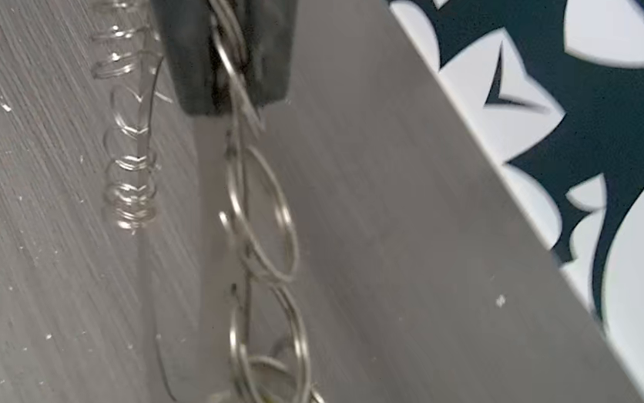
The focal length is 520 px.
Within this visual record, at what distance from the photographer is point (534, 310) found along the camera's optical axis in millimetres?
549

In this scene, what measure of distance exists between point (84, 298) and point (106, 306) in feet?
0.049

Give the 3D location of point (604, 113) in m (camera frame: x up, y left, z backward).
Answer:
(0.083, -0.267, -0.560)

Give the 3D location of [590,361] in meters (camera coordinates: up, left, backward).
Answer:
(-0.140, -0.248, -0.566)

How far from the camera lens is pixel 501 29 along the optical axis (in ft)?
1.940

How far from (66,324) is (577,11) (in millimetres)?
526

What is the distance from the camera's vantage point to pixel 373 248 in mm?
465

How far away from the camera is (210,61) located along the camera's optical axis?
0.082 metres

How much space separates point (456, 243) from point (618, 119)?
194 mm

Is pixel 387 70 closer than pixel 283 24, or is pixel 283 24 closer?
pixel 283 24

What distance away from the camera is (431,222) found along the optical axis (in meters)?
0.517

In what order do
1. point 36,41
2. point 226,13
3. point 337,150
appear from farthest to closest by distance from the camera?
point 337,150
point 36,41
point 226,13

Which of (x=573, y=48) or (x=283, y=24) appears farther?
(x=573, y=48)

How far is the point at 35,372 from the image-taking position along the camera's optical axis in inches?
11.14

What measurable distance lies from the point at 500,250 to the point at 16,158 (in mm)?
451

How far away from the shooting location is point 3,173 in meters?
0.308

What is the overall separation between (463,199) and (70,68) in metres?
0.392

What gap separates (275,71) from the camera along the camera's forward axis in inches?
3.42

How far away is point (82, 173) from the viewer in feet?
1.113

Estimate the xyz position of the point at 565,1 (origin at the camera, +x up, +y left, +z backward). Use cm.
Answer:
(18.5, -23.0, -54.7)

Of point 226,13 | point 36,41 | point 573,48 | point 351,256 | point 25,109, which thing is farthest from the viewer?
point 573,48

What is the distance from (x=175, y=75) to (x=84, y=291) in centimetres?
27.5

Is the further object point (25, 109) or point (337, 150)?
point (337, 150)
